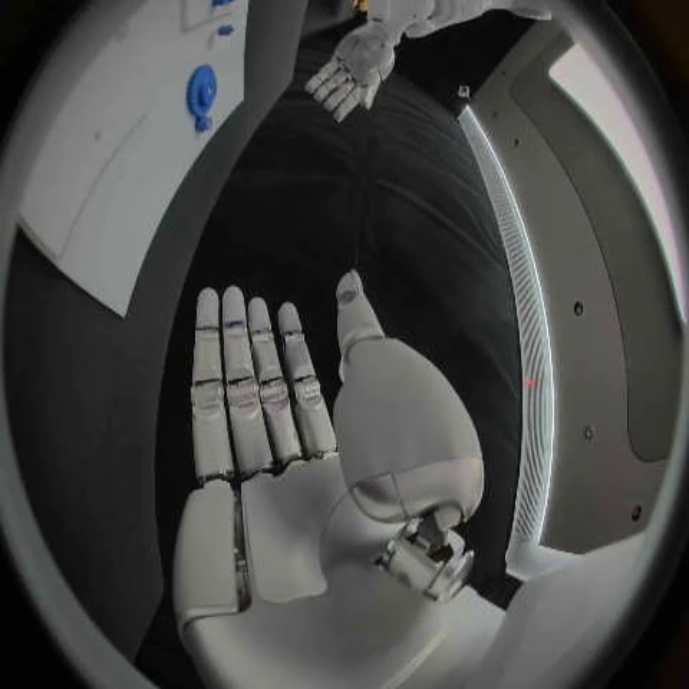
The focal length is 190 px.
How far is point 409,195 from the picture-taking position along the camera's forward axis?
94.9 cm

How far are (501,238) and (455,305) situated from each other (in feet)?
3.741

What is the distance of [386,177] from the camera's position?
920 millimetres

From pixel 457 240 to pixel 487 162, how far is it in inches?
59.99

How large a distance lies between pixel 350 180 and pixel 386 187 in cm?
21.4

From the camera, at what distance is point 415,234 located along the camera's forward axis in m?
0.898

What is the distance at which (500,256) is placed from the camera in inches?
47.54

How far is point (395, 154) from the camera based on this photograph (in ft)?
3.271

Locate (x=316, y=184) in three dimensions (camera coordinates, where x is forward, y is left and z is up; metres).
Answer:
(0.772, 0.103, 0.590)

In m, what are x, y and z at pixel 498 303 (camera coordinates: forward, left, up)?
(1.058, -1.120, 0.221)

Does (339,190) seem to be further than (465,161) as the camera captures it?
No

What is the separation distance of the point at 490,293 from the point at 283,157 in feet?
4.595

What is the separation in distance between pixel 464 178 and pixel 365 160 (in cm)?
112.3

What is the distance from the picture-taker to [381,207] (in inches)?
33.84

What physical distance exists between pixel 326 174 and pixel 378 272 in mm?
478

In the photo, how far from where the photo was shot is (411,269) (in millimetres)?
843

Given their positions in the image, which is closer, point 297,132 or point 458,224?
point 297,132

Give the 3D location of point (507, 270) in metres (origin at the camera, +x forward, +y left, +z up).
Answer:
(1.211, -1.429, 0.493)

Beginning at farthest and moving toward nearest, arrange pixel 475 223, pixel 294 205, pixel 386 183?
1. pixel 475 223
2. pixel 386 183
3. pixel 294 205

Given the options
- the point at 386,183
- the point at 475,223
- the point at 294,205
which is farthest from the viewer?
the point at 475,223

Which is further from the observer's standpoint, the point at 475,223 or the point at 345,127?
the point at 475,223

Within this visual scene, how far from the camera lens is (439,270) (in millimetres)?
906

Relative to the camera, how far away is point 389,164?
0.954 m
